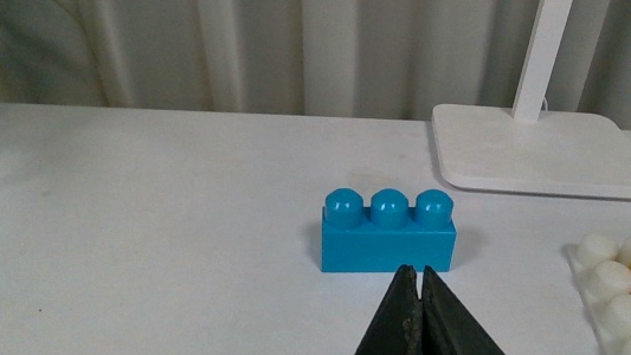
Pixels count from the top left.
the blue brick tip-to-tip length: 9 centimeters
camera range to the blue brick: 34 centimeters
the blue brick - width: 6 centimeters
